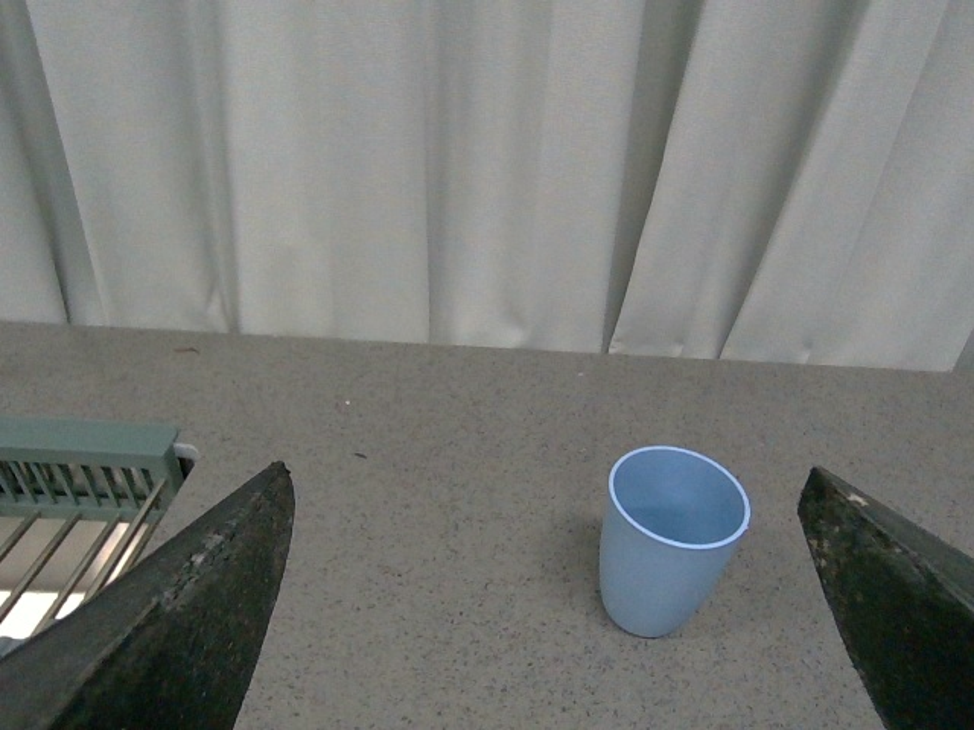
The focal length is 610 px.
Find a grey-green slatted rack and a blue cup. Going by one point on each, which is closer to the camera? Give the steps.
Grey-green slatted rack: pixel (85, 457), depth ≈ 48.7 cm
Blue cup: pixel (670, 557), depth ≈ 31.9 cm
Comparison: 31.9 < 48.7
Answer: blue cup
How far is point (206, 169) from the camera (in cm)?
58.3
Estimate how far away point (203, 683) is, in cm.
7.4
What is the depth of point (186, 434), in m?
0.523
